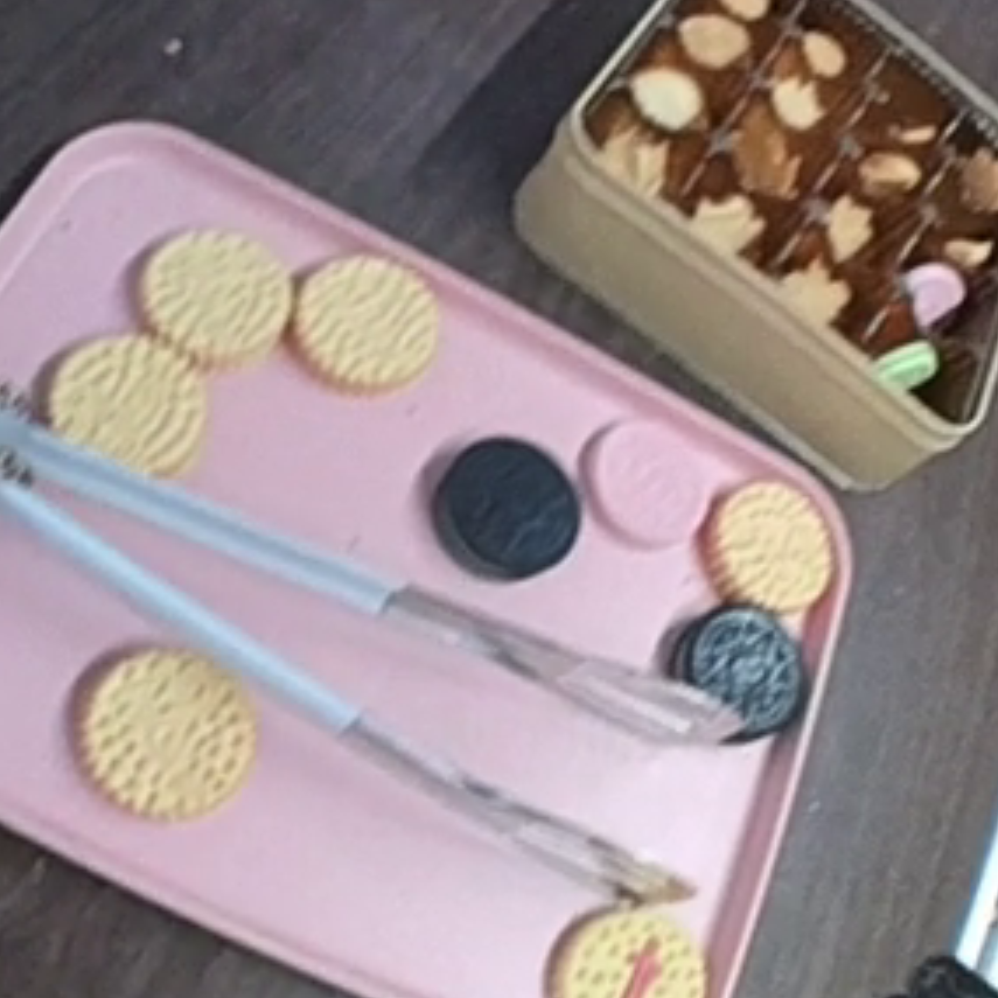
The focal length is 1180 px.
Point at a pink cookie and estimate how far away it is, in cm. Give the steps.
Pixel: (646, 484)
Endpoints: (597, 435), (692, 529)
Size in the image = sqrt((692 - 597)**2 + (529 - 435)**2) = 134 px
Actual size ~ 4.5 cm
Distance = focal length * actual size / size in the image = 1180 * 4.5 / 134 = 39.6 cm
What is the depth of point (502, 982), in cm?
31.5
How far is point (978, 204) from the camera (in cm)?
45.0
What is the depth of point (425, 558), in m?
0.362
